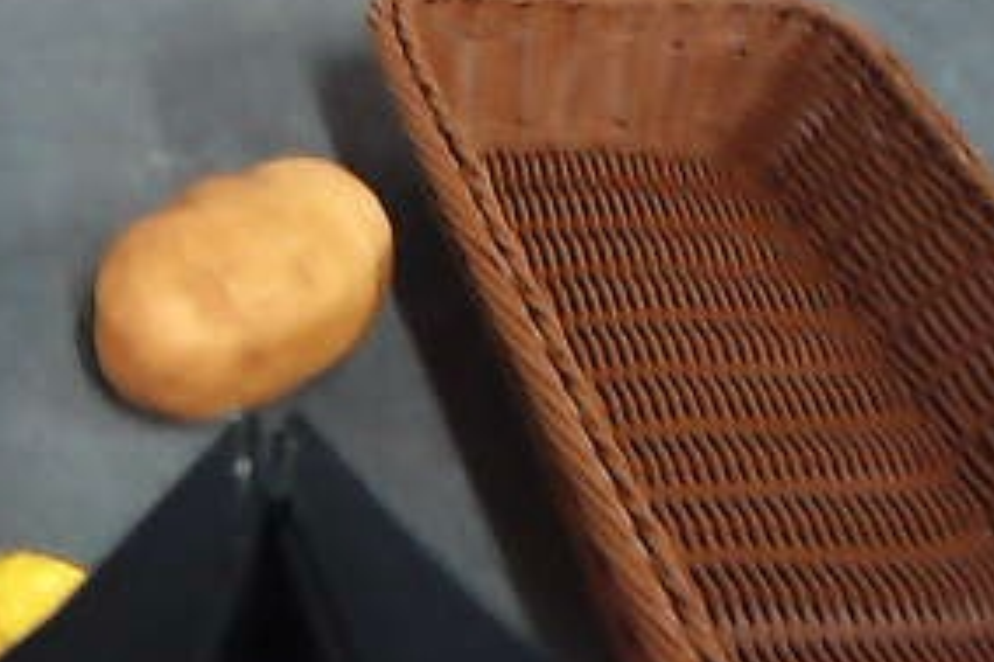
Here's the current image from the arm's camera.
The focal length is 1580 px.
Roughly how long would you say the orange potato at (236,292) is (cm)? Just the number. 8.8
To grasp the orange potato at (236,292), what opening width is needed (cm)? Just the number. 6.0
